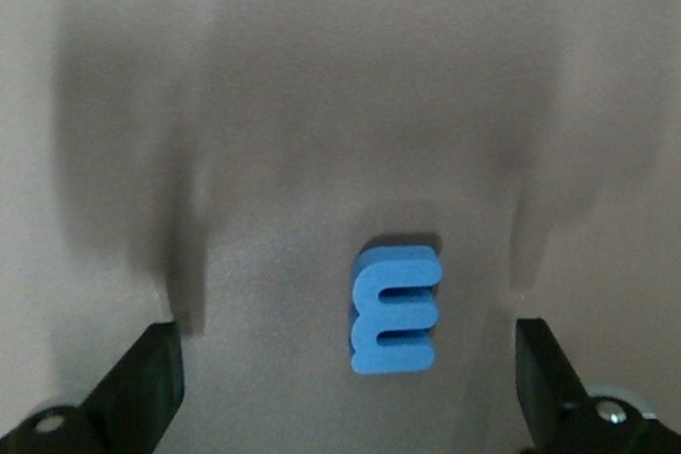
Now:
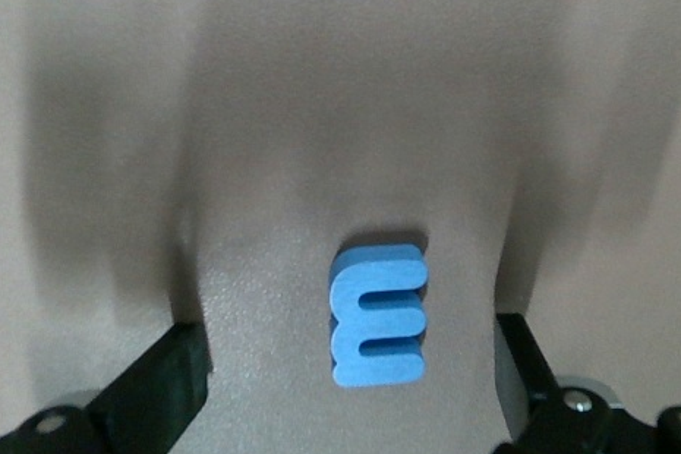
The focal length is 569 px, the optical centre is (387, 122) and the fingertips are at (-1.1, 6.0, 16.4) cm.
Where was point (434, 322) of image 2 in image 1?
[444, 316]
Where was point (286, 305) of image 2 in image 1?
[310, 297]
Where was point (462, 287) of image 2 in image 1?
[471, 284]
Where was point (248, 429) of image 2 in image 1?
[268, 410]
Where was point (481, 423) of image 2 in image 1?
[483, 411]
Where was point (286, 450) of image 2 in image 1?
[302, 431]
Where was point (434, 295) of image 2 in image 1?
[445, 290]
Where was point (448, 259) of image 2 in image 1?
[459, 257]
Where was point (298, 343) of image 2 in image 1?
[319, 332]
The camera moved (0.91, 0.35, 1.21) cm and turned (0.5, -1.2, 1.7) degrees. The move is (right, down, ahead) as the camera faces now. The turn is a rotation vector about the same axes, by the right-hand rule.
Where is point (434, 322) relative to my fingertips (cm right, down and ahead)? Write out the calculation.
In image 1: (444, 316)
Lens distortion: small
Corrected for the turn = (444, 316) rotated by (-0.5, 1.2, -1.7) degrees = (462, 320)
Disparity in x = 462 − 434 = 28 px
Pixels from centre = 462 − 387 = 75 px
Depth = (focal length × move right − pixels from centre × move ahead) / disparity = (569 × 0.91 − 75 × 1.21) / 28 = (517.79 − 90.75) / 28 = 427.04 / 28 = 15.3 cm
Right of the camera = (x − centre x) × depth / focal length = (434 − 387) × 15.3 / 569 = 1.3 cm
Down from the camera = (y − centre y) × depth / focal length = (322 − 122) × 15.3 / 569 = 5.4 cm
Offset = (right, down, depth) − fingertips = (1.3, 5.4, 15.3) − (-1.1, 6.0, 16.4) = (2.4, -0.6, -1.1) cm
If I closed now, would that point be between the fingertips? maybe
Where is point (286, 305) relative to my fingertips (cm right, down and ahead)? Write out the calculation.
In image 1: (310, 297)
Lens distortion: small
Corrected for the turn = (310, 297) rotated by (-0.5, 1.2, -1.7) degrees = (327, 304)
Disparity in x = 327 − 286 = 41 px
Pixels from centre = 327 − 387 = -60 px
Depth = (focal length × move right − pixels from centre × move ahead) / disparity = (569 × 0.91 − (-60) × 1.21) / 41 = (517.79 − (-72.6)) / 41 = 590.39 / 41 = 14.4 cm
Right of the camera = (x − centre x) × depth / focal length = (286 − 387) × 14.4 / 569 = -2.6 cm
Down from the camera = (y − centre y) × depth / focal length = (305 − 122) × 14.4 / 569 = 4.6 cm
Offset = (right, down, depth) − fingertips = (-2.6, 4.6, 14.4) − (-1.1, 6.0, 16.4) = (-1.5, -1.4, -2.0) cm
If I closed now, would that point be between the fingertips? maybe
